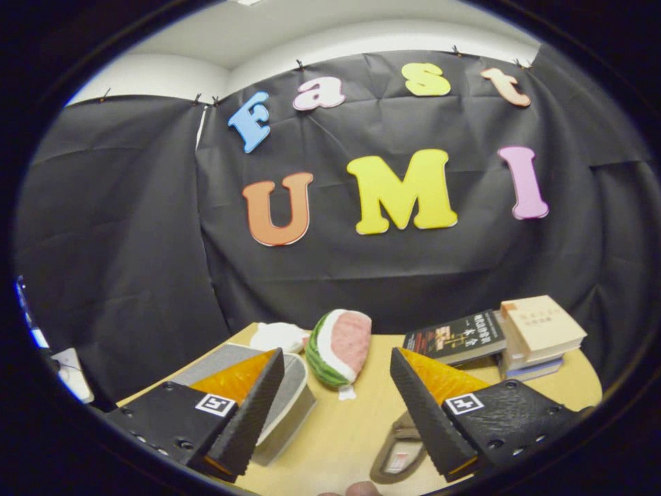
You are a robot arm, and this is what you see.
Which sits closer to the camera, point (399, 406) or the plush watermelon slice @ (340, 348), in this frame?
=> point (399, 406)
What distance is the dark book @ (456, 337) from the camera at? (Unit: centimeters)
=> around 43.4 cm
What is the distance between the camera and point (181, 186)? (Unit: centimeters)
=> around 90.5 cm
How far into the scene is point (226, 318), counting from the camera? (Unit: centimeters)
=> around 105.1 cm
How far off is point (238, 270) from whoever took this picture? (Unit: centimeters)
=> around 96.8 cm
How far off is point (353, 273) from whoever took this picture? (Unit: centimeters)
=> around 79.7 cm
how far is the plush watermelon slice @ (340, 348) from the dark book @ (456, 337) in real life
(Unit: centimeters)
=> around 28.4 cm
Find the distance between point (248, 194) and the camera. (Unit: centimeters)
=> around 92.1 cm
